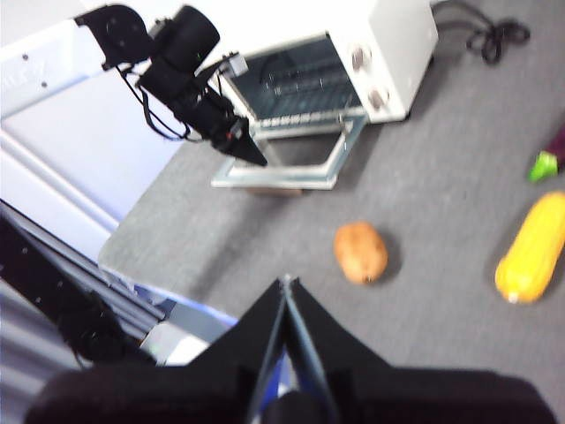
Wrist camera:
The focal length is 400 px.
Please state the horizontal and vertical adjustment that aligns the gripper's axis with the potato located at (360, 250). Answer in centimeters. 9 cm right; 15 cm down
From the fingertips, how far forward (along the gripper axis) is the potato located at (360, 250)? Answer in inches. Around 13 in
